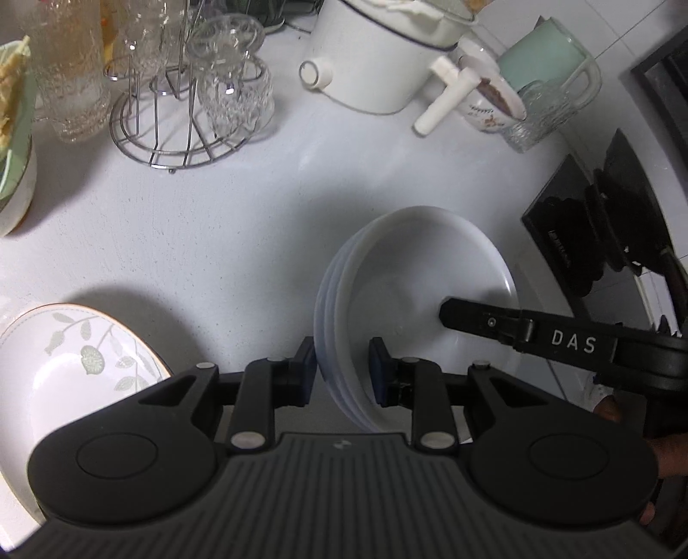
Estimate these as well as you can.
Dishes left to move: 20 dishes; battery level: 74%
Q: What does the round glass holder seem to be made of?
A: It seems to be made of metal wire.
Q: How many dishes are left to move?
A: There are 20 dishes left to move.
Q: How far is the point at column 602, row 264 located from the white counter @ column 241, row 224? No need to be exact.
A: Approximately 0.72m.
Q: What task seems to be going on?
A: The gripper seems to be picking up or placing a stack of white dishes.
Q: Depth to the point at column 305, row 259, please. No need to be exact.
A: The camera is 0.29m from the point at column 305, row 259.
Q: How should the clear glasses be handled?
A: Gently, with a light, steady grip.
